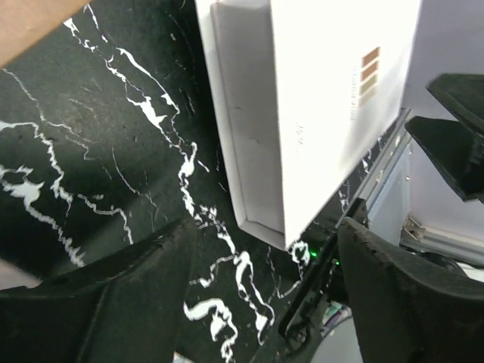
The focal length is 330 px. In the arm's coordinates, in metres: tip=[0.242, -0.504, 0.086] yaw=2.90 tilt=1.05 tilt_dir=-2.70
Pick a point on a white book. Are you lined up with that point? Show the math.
White book: at (308, 57)
Spot straight below the gripper: (170, 194)
Offset right in the picture ≈ 0.044 m
Offset up in the picture ≈ 0.074 m
Picture right, in the arm's axes = (cos(yaw), sin(yaw)) = (cos(2.90), sin(2.90)) = (-0.971, 0.239)
Picture up, in the arm's axes = (-sin(yaw), cos(yaw)) = (-0.239, -0.971)
Move = offset right × picture right + offset up × picture up = 0.044 × (-0.971, 0.239) + 0.074 × (-0.239, -0.971) = (-0.060, -0.061) m
Target = tip + move = (0.242, -0.504) + (-0.060, -0.061) = (0.182, -0.565) m
Distance to move = √((-0.060)² + (-0.061)²) = 0.086 m
Lined up (within 0.02 m)? 0.086 ≥ 0.02, so no
